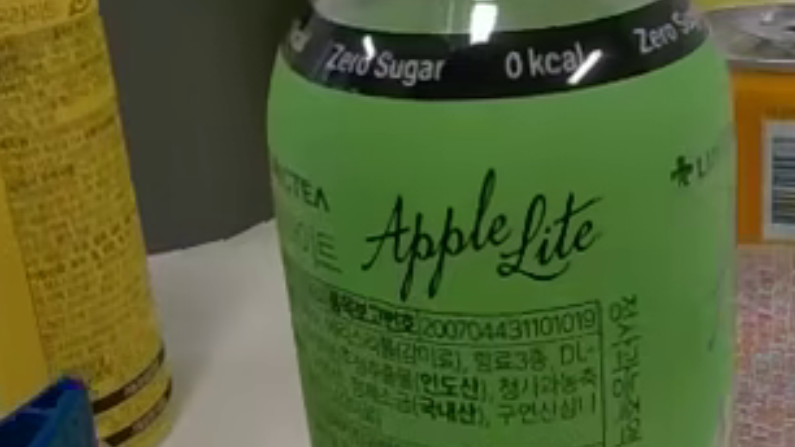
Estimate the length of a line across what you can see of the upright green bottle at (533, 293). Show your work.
Real span ≈ 5.7 cm
Edge pixels: (290, 299), (732, 289)
Span in the image = √((732 − 290)² + (299 − 289)²) = 442 px
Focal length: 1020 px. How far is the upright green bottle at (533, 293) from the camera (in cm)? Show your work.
Distance from the camera = focal length × real span ÷ span in the image = 1020 × 5.7 ÷ 442 = 13.2 cm
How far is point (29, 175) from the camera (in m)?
0.27
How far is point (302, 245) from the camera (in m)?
0.13
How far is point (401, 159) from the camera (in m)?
0.11
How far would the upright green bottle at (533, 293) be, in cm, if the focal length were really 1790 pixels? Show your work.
Distance from the camera = focal length × real span ÷ span in the image = 1790 × 5.7 ÷ 442 = 23.1 cm
